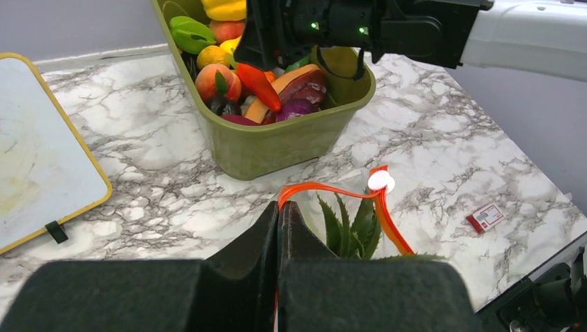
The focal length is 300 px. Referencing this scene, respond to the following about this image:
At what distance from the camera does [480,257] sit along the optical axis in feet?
1.74

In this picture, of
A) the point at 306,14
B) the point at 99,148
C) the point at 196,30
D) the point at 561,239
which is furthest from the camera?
the point at 561,239

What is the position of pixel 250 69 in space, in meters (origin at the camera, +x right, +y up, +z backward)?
(-0.075, 0.166, -0.494)

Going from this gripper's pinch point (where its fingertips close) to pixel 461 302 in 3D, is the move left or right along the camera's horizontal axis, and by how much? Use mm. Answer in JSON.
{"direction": "right", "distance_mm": 25}

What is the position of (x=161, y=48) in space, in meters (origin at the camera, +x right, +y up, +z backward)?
(-0.293, 0.264, -0.648)

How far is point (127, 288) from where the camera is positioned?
0.03 m

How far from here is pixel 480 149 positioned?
676 mm

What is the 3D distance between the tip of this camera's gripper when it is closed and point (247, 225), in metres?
0.34

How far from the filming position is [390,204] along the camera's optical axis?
550 mm

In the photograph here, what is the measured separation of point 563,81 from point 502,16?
22.07 inches

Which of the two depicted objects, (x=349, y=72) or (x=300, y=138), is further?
(x=349, y=72)

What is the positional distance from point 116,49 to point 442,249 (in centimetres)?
75.2

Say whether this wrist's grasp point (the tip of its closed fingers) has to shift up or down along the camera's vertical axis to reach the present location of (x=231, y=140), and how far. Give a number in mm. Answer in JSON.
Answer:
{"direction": "up", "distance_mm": 57}

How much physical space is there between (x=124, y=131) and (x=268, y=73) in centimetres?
27.6

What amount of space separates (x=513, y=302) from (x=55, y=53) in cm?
94.3

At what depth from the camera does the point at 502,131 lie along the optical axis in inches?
28.53

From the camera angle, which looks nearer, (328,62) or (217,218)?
(217,218)

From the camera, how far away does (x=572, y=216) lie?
623 millimetres

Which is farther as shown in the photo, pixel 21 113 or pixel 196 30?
pixel 196 30

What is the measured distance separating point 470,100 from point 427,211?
38.4 cm

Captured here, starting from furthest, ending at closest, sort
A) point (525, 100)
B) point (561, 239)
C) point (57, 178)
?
point (525, 100) → point (561, 239) → point (57, 178)

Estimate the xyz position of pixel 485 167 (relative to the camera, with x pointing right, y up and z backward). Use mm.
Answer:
(413, 6, -649)

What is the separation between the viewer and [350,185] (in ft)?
1.82

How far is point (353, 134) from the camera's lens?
0.62 metres

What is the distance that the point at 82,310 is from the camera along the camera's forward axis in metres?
0.03

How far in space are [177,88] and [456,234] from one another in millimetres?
603

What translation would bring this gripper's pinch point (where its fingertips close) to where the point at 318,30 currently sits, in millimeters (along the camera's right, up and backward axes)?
(32, 174, -183)
